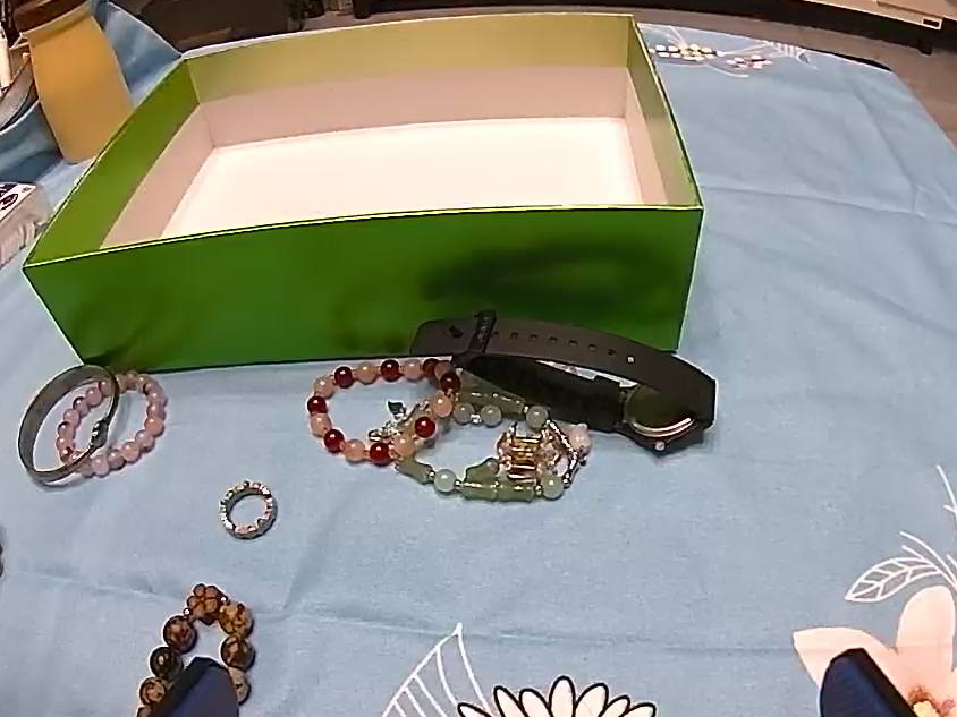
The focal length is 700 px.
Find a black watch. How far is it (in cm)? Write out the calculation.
Pixel: (660, 410)
Edge pixels: (425, 323), (712, 419)
Apparent span = sqrt((712 - 425)^2 + (419 - 323)^2) = 303 px
Physical span: about 11.0 cm
Depth = focal length * physical span / apparent span = 700 * 11.0 / 303 = 25.4 cm
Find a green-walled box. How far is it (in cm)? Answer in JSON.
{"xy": [320, 195], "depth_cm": 35.3}
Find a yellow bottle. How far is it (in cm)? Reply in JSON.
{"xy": [81, 83], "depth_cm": 37.3}
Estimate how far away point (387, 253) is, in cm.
23.7
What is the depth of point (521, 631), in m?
0.218
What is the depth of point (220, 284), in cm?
24.3
